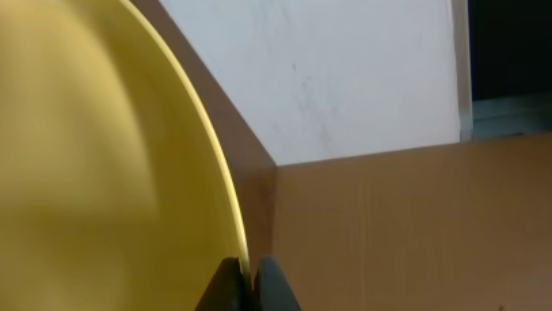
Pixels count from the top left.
For this image, determine the depth of the pale yellow plate at (3, 162). Don't use digits.
Thirteen centimetres
For this image, determine the depth of point (376, 2). Don't use digits.
Fifty-seven centimetres
For this image, determine the depth of point (42, 226). Don't use digits.
Thirteen centimetres
For this image, determine the depth of point (511, 23). Don't use digits.
Sixty-eight centimetres
For this image, determine the depth of point (311, 201). Don't use digits.
Eighty-five centimetres
